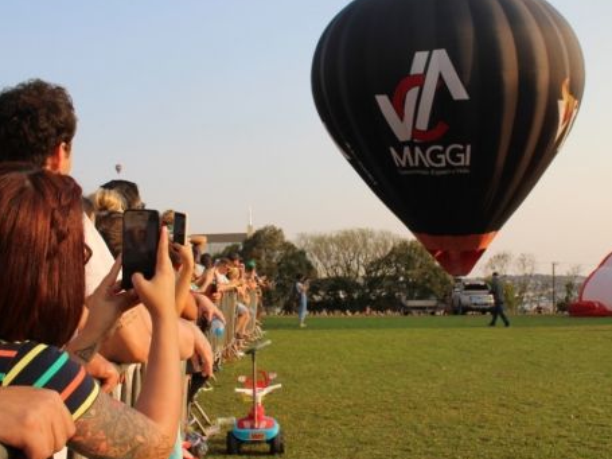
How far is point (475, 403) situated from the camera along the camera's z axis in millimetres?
8779

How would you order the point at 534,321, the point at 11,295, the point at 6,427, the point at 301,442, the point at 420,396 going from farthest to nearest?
1. the point at 534,321
2. the point at 420,396
3. the point at 301,442
4. the point at 11,295
5. the point at 6,427

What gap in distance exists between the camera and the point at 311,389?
32.8 ft

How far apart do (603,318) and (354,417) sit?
70.0 ft

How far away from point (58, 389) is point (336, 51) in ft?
50.4

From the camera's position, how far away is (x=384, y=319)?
28824 mm

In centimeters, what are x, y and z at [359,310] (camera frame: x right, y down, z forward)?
(328, 490, 5566)

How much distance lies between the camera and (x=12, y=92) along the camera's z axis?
3.09m

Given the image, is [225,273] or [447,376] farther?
[225,273]

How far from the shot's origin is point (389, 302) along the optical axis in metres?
57.0

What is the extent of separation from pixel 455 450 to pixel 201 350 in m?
3.40

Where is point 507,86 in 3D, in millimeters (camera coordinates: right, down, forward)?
(3474, -2454, 15534)

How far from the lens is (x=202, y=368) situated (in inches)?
153

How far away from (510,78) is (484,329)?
26.5 ft

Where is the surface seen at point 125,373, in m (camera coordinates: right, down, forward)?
(-0.55, 0.44, 2.82)

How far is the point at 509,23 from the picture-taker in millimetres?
15683

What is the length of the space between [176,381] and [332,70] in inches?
592

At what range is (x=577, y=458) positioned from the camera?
6.17m

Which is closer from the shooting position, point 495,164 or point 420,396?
point 420,396

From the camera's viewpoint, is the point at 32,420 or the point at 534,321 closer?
the point at 32,420

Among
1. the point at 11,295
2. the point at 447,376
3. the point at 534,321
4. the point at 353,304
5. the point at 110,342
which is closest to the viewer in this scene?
the point at 11,295

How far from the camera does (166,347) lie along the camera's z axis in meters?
1.78

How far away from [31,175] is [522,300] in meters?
60.0
